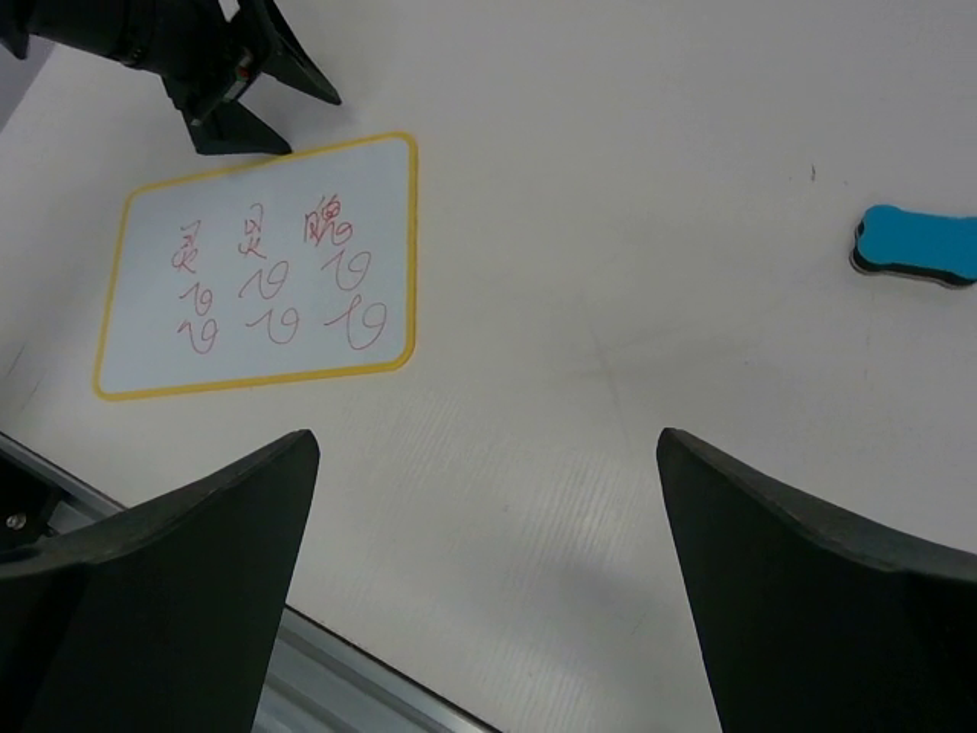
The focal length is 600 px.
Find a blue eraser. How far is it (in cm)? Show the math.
Pixel: (904, 243)
Endpoints: (912, 275), (920, 214)
Size in the image = √((920 - 912)² + (275 - 214)²) = 62 px
Real size ≈ 3.8 cm
Depth = focal length × real size / size in the image = 600 × 3.8 / 62 = 36.8 cm
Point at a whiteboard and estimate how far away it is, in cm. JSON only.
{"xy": [266, 274], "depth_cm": 50.2}
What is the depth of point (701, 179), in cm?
42.4
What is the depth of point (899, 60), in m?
0.410
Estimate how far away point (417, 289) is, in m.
0.460
